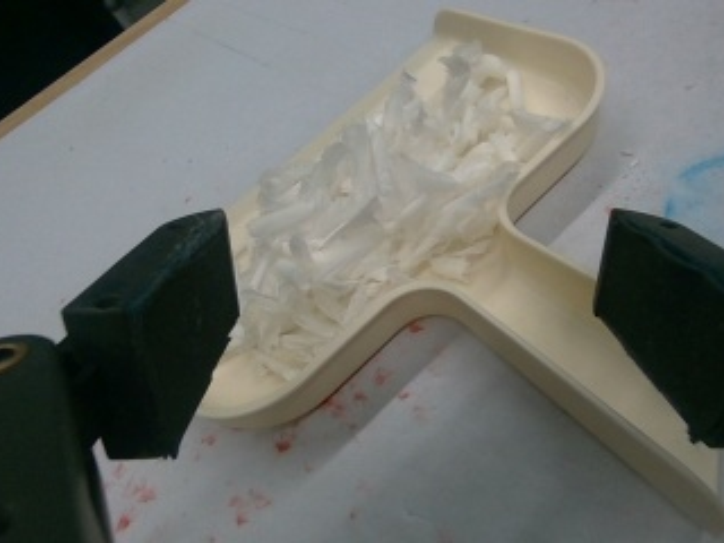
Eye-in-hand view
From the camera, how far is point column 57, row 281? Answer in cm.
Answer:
22.5 centimeters
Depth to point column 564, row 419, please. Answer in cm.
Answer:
11.6 centimeters
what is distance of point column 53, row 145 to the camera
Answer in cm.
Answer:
30.9 centimeters
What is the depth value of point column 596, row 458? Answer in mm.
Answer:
109 millimeters
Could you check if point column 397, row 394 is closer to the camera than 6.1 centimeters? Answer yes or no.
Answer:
no
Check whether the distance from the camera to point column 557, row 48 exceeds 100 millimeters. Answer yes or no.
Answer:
yes
